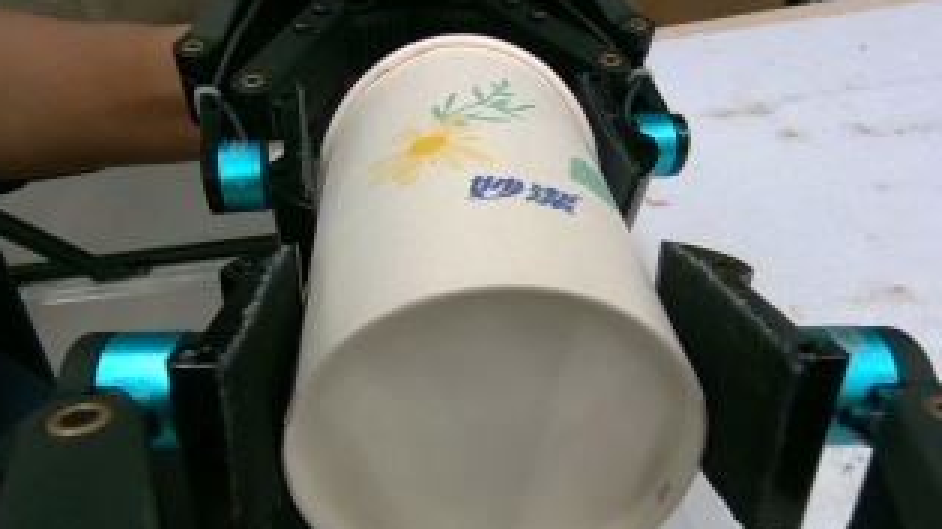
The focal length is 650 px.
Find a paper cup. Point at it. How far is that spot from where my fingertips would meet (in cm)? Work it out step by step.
Where the fingertips would meet: pixel (478, 365), depth: about 11.2 cm
Paper cup: pixel (494, 416), depth: about 7.5 cm
Forward = object depth - fingertip depth = 7.5 - 11.2 = -3.7 cm
Right of the fingertips: about -0.1 cm
Down from the fingertips: about 0.4 cm
Distance = sqrt(forward^2 + right^2 + down^2) = sqrt((-3.7)^2 + (-0.1)^2 + 0.4^2) = 3.7 cm
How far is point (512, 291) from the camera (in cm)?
6.7
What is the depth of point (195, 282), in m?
1.356
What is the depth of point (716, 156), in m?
0.352
